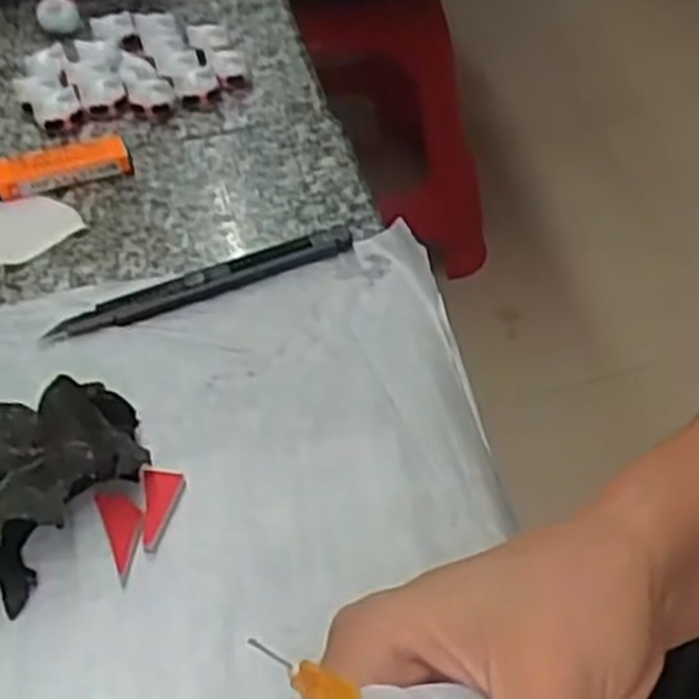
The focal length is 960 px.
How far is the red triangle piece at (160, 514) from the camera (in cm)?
37.2
